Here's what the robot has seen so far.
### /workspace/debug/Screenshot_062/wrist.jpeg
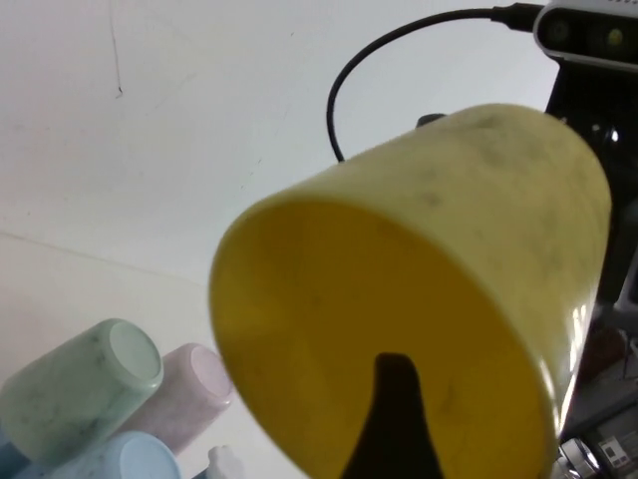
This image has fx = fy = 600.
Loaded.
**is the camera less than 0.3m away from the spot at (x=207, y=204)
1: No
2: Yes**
1

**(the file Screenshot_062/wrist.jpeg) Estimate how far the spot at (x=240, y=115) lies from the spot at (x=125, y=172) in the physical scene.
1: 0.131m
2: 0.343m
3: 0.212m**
1

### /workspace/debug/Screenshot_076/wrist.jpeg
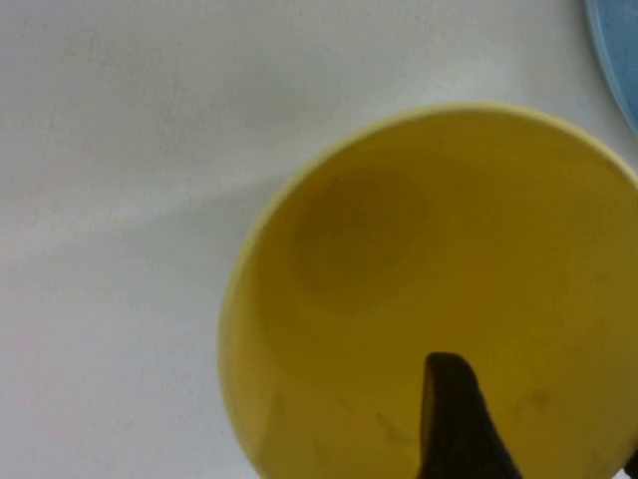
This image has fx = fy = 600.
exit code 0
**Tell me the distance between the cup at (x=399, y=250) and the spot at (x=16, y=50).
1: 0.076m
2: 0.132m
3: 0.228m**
2

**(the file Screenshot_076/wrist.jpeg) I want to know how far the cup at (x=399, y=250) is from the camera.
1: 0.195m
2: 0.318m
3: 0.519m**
1

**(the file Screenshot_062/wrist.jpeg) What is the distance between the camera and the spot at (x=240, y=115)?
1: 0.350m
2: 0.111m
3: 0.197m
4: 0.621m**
4

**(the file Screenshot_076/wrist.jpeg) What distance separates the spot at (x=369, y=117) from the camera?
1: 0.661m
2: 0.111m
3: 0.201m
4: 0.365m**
3

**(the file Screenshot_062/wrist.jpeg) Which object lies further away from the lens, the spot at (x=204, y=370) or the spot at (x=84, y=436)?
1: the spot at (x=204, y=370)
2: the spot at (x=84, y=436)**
1

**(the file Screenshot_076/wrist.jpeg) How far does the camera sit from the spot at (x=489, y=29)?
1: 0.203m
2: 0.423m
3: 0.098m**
1

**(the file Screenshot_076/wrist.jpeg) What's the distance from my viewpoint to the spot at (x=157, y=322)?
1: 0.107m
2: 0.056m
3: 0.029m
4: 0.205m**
4

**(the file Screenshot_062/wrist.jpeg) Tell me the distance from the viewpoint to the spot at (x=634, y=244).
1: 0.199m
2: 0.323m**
1

